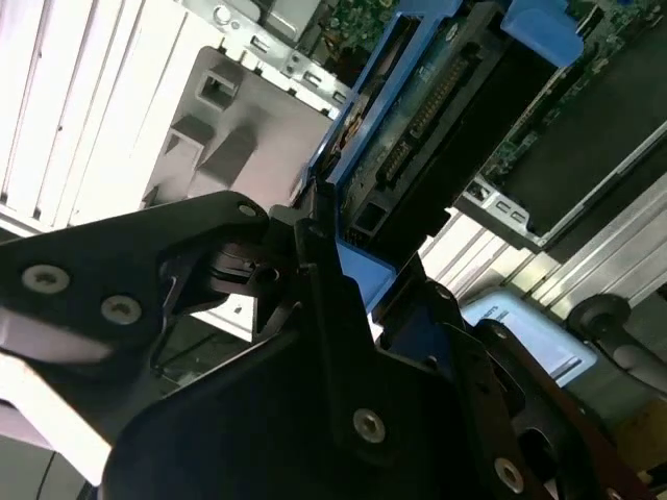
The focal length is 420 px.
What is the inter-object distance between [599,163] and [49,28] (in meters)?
0.518

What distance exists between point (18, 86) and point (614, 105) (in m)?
0.582

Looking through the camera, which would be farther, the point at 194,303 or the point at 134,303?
the point at 194,303

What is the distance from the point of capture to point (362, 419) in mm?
65

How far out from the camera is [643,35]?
368 mm

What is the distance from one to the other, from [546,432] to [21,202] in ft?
1.989

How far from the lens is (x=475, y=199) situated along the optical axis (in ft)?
0.991

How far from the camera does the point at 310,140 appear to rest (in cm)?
45.1

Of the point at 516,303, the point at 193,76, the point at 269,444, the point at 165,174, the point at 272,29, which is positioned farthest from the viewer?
the point at 516,303

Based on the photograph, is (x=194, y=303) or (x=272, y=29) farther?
(x=272, y=29)

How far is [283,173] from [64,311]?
0.419 metres

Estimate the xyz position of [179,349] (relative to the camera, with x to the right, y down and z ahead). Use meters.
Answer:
(-0.636, 0.425, 1.728)

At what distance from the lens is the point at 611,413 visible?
74.26 inches

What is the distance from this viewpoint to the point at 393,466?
0.062m

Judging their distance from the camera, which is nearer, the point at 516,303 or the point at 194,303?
the point at 194,303

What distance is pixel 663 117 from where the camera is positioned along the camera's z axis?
0.279 meters

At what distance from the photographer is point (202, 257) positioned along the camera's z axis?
0.326 feet

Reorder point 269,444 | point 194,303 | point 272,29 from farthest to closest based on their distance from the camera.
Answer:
point 272,29, point 194,303, point 269,444

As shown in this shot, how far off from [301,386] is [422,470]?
2.4 centimetres

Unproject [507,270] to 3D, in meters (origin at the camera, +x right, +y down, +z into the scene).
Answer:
(0.231, 0.029, 0.542)

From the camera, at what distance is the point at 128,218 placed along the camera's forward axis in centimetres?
8.5

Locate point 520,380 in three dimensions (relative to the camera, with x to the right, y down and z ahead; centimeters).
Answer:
(4.9, 3.4, 10.6)
